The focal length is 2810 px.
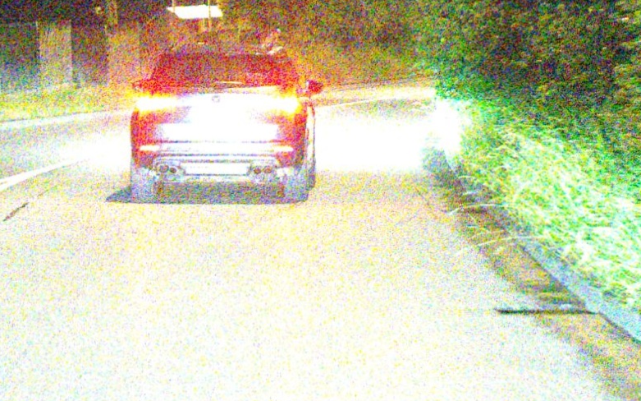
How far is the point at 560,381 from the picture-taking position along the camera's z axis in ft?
44.5

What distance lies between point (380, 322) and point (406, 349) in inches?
59.4

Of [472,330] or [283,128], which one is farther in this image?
[283,128]

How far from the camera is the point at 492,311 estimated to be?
56.4ft

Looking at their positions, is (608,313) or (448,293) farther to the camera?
(448,293)

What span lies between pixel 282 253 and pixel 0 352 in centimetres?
754

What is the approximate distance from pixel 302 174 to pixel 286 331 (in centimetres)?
1124

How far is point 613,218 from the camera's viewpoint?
17.7 m

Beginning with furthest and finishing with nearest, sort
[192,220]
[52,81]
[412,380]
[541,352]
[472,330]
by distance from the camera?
[52,81] → [192,220] → [472,330] → [541,352] → [412,380]

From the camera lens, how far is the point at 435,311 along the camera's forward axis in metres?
17.2

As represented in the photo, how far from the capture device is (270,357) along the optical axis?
14.6m

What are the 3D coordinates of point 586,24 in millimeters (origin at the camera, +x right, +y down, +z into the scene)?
(2258, -1491, 24030)

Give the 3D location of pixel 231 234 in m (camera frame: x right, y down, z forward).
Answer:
(-0.77, 0.29, 24.16)

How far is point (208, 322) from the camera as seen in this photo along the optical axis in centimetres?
1646

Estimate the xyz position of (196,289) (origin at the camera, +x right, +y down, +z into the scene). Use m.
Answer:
(-0.83, 0.59, 18.74)

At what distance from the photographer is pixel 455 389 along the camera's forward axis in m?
13.1

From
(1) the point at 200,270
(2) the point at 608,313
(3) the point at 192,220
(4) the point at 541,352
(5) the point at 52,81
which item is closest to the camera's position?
(4) the point at 541,352

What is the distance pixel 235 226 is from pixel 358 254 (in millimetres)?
3340

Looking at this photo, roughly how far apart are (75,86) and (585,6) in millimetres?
41723

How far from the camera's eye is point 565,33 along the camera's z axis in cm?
2404

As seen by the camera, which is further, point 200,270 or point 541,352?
point 200,270

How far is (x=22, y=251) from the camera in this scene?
22.0 m

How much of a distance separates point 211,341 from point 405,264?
5655 mm
